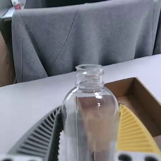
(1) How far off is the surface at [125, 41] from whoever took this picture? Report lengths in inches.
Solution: I'd say 19.7 inches.
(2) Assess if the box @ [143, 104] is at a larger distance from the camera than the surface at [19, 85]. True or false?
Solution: False.
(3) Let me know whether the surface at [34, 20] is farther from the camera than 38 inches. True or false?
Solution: False.
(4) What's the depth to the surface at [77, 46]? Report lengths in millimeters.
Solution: Approximately 485 millimeters.
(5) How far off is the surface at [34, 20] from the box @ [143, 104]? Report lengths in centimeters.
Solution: Just about 36.3 centimeters.
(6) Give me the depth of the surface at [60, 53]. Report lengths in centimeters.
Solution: The camera is 50.4 centimeters from the surface at [60, 53].
